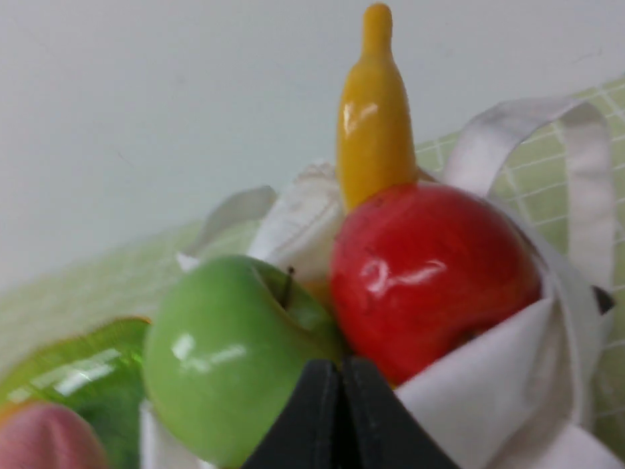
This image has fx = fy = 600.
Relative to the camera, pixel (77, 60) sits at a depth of 0.558 metres.
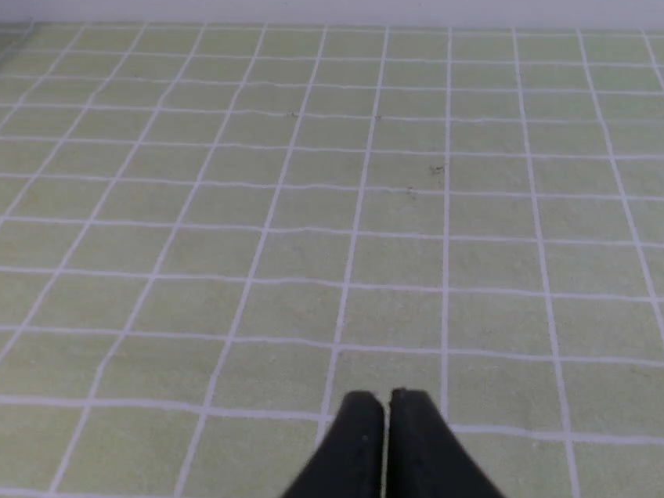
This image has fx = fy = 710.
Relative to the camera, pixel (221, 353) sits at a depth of 0.346 metres.
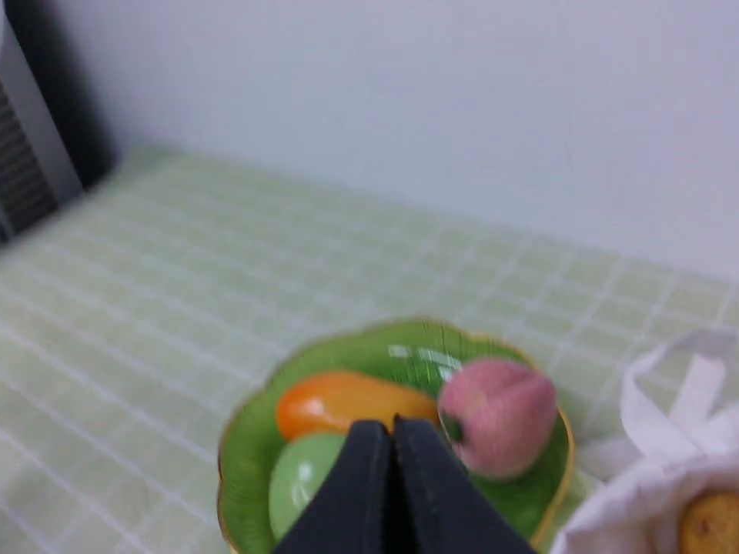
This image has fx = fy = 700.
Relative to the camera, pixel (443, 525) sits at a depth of 0.081 metres.
